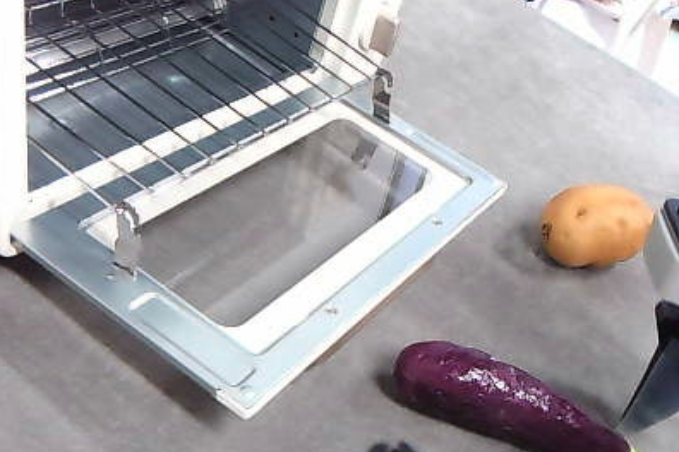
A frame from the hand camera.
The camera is 35.2 cm above the table.
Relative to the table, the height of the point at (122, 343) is 0.0 cm.
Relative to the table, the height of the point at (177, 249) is 0.0 cm.
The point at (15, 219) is 4.7 cm above the table.
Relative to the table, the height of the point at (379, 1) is 10.1 cm.
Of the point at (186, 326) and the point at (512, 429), the point at (512, 429) is lower.
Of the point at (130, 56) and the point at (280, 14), the point at (280, 14) is higher.
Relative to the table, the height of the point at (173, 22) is 2.6 cm.
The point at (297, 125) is 3.4 cm above the table.
